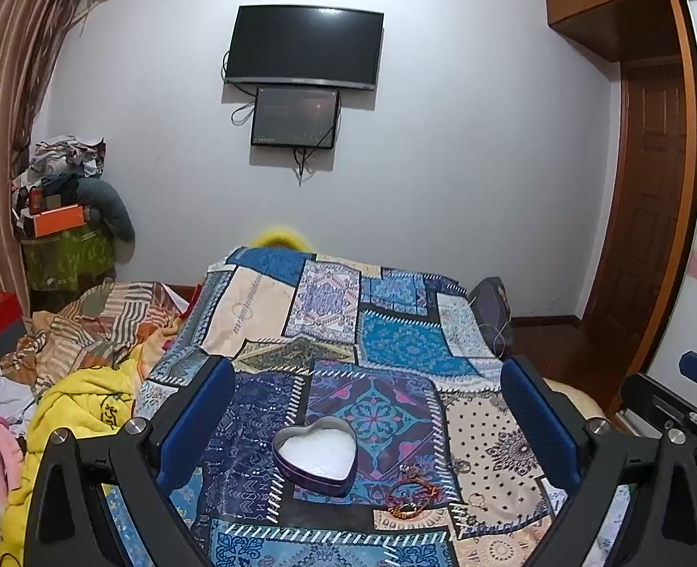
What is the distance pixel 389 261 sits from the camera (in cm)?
168.4

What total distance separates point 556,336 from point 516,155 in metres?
1.24

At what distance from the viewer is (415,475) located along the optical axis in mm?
339

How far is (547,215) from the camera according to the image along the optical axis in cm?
165.7

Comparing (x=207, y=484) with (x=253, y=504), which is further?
(x=207, y=484)

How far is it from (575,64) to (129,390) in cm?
258.3

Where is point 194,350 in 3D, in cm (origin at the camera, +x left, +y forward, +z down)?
(30.5, 57.0, 13.4)

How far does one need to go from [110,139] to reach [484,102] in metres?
2.07

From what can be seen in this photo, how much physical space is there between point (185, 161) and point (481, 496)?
171.0 cm

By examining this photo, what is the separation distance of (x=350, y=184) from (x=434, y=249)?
57.4 centimetres

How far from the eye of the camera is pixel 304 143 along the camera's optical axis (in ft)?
4.46

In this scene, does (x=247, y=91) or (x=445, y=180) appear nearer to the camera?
(x=247, y=91)

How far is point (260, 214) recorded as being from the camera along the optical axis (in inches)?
60.27

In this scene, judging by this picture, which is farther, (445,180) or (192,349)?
(445,180)

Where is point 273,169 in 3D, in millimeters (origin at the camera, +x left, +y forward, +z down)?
(373, 1458, -547)

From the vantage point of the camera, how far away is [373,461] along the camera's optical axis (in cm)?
35.2

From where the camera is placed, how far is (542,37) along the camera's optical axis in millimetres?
1235

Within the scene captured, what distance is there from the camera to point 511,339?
4.991 ft

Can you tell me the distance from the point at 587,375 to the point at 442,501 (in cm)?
176.4

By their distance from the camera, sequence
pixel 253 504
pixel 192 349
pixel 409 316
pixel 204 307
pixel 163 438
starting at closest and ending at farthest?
1. pixel 163 438
2. pixel 253 504
3. pixel 192 349
4. pixel 204 307
5. pixel 409 316

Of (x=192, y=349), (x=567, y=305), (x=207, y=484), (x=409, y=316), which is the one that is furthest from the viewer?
(x=567, y=305)

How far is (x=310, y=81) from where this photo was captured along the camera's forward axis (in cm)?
124.7

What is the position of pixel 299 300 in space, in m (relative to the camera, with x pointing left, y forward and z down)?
(0.126, 0.819, 0.045)
